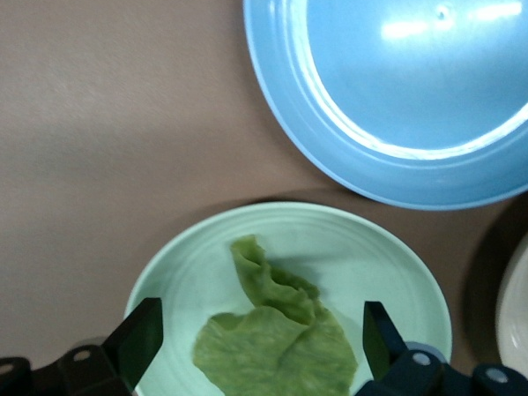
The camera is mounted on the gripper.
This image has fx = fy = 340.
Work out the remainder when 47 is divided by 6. The remainder is 5, since 6 times 7 is 42.
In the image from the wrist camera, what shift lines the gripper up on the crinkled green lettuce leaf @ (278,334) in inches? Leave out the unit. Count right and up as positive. (0.2, -1.3)
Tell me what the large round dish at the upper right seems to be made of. Shiny plastic
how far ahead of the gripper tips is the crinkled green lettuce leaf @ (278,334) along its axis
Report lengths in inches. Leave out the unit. 1.8
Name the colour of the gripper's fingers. Black
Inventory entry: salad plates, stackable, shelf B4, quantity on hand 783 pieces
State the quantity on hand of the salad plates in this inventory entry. 783 pieces
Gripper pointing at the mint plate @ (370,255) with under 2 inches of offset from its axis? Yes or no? no
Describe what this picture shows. A robot gripper is positioned over a pale green plate holding a leafy green piece of lettuce, with a blue plate and part of a white dish nearby on a brownish surface.
